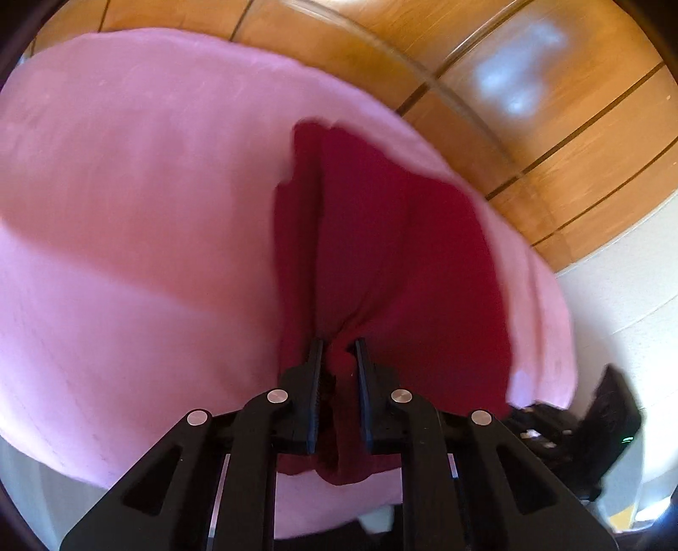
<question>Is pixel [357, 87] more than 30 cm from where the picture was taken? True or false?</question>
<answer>True</answer>
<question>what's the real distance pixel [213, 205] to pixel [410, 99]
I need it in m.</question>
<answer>0.490 m</answer>
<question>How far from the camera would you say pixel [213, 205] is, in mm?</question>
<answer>172 mm</answer>
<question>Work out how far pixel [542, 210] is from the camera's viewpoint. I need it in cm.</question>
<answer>66.0 cm</answer>
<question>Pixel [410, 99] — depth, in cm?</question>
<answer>44.3 cm</answer>
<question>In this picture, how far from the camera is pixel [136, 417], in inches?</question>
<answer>3.7 in</answer>
